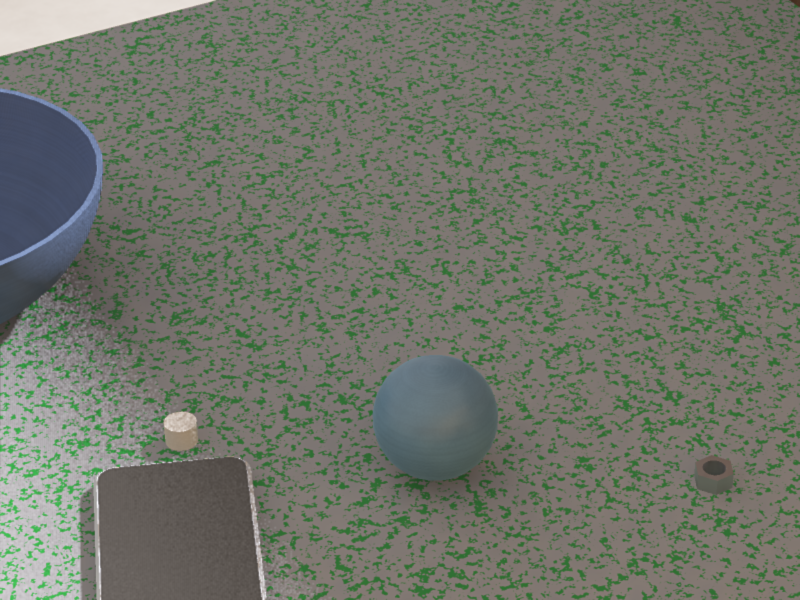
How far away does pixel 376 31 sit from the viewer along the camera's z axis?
4.524 ft

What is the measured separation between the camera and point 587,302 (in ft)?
3.731

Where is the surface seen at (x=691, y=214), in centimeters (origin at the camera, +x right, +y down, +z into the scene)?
(15.6, -4.6, 120.3)

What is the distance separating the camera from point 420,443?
99.0cm

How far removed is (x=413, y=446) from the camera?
3.254 feet

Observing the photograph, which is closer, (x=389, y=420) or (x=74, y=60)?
(x=389, y=420)

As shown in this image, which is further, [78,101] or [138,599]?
[78,101]

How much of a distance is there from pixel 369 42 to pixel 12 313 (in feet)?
1.192

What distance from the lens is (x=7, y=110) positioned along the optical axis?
3.898 ft

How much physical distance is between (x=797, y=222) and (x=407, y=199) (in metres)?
0.209

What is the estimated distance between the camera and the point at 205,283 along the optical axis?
115.7cm

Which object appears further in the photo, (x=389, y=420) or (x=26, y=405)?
(x=26, y=405)

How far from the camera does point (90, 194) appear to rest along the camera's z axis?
3.608 ft

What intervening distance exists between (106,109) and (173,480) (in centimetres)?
35.6

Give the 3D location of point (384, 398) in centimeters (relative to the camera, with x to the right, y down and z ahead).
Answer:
(-0.7, 4.4, 100.1)

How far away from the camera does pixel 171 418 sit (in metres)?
1.046

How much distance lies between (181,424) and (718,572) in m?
0.256
